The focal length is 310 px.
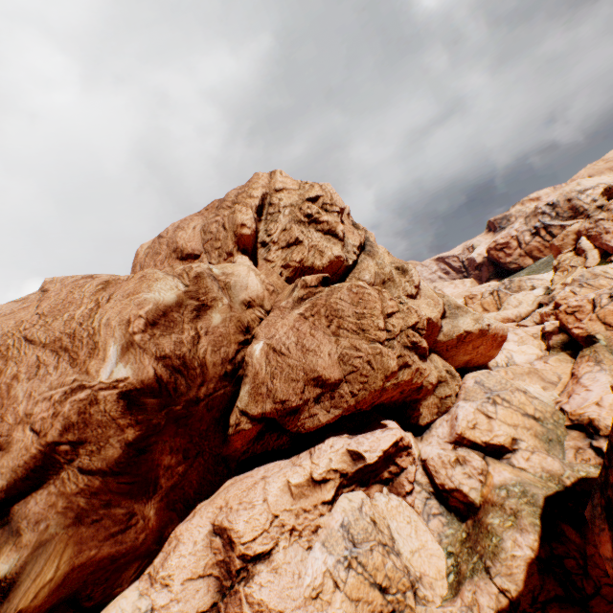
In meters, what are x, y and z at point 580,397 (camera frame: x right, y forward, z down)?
(19.99, 22.33, 6.66)

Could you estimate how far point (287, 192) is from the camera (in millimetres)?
27453

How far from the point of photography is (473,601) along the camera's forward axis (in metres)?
15.9

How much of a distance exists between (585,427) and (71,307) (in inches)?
1234

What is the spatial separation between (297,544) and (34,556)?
11.3m

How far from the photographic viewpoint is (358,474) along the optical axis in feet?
62.6

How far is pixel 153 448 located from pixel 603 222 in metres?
51.1

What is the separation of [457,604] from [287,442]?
12.2m

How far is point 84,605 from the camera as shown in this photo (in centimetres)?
1358

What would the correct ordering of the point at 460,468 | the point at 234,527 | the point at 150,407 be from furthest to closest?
1. the point at 460,468
2. the point at 234,527
3. the point at 150,407

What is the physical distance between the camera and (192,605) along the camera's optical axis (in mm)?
14070

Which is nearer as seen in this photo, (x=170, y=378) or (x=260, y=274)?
(x=170, y=378)

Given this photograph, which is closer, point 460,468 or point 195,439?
point 195,439

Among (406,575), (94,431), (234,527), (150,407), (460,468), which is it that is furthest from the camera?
(460,468)

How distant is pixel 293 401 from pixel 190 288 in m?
8.96

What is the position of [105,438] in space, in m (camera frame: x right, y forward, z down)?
(-8.29, 12.66, 5.44)

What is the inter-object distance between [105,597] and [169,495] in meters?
4.43

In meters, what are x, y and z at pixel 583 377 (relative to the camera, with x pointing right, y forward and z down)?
(21.92, 24.23, 5.64)

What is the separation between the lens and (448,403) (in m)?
24.7

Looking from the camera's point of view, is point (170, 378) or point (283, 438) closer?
point (170, 378)

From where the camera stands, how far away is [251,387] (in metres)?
18.5

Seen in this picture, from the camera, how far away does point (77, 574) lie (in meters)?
12.4

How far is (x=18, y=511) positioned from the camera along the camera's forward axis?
1179cm
